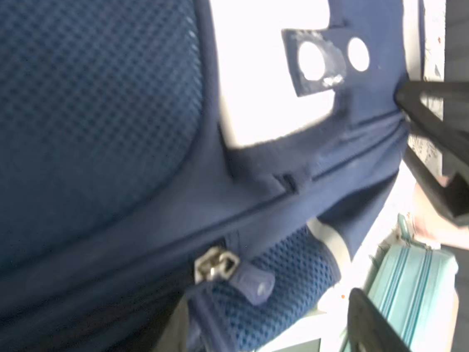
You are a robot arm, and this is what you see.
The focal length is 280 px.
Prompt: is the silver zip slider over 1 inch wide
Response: No.

